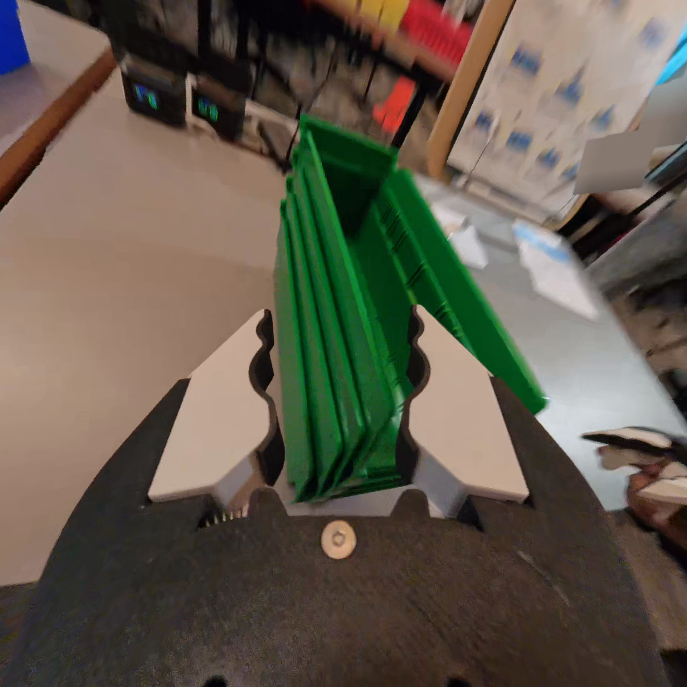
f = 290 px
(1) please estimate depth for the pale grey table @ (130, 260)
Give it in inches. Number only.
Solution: 12.6
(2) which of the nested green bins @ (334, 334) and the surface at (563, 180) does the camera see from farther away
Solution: surface at (563, 180)
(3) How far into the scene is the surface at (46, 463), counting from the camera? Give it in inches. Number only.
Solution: 8.4
